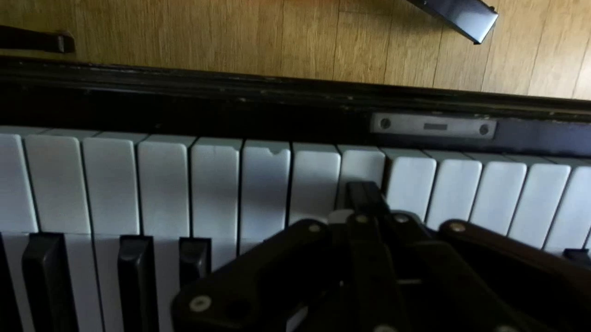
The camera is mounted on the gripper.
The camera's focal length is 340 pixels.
Find the distance between the metal plate at pixel 433,127 and the camera. [cm] Digits only.
Answer:
18.0
Find the distance between the spot at 370,34 and the camera. [cm] Digits only.
Answer:
86.1
Find the distance between the spot at 363,315 and the camera. [cm] Digits only.
Answer:
7.3
Find the distance between the spot at 539,89 and the camera. [cm] Digits only.
Answer:
94.2
Find the distance between the spot at 120,76 and the camera. [cm] Digits only.
Answer:
18.2
Find the distance between the spot at 477,203 and the camera. [cm] Digits only.
Answer:
17.4
Quick one: depth of the spot at 95,280? [cm] Digits only.
Answer:
17.1
